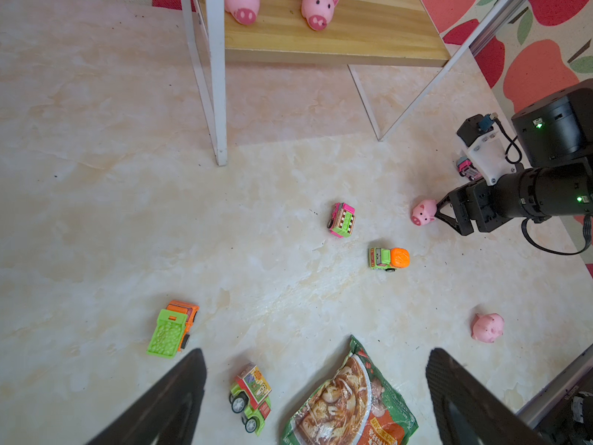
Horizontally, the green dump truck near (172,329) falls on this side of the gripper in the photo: left
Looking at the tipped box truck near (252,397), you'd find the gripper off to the right in this shot.
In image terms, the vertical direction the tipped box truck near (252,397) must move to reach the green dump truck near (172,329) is up.
